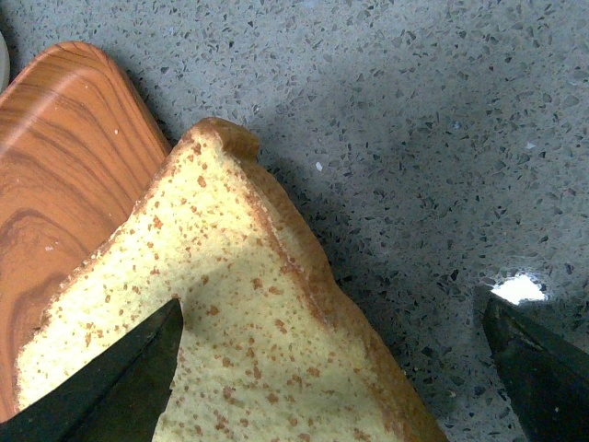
Input: Does reaching the wood-grain tray @ 63,157 mean moving the hand left or right?
Output: Left.
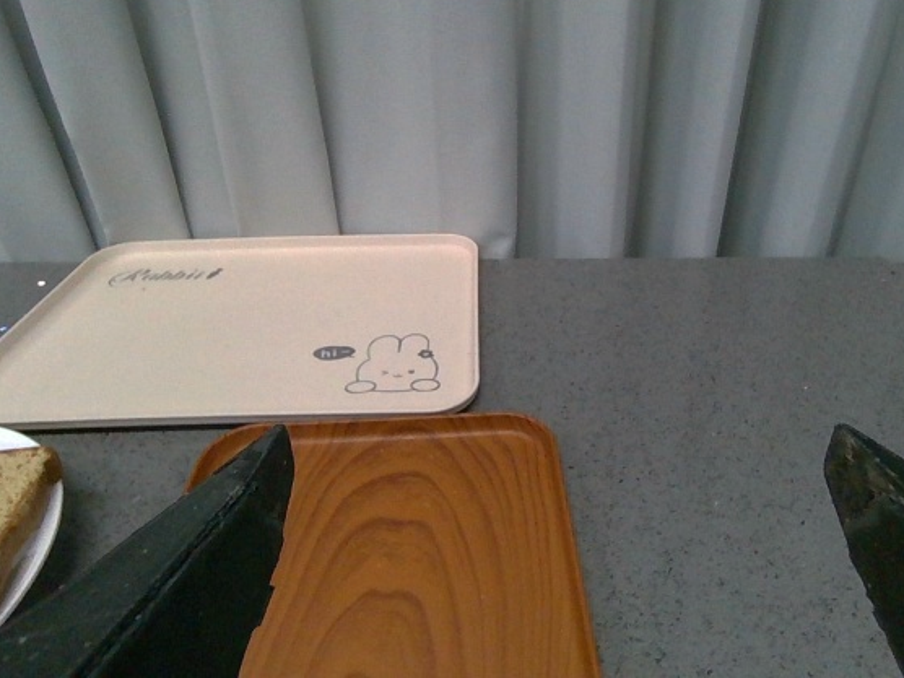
Input: Does reaching the plate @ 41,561 mean moving the hand left or right?
Output: Left.
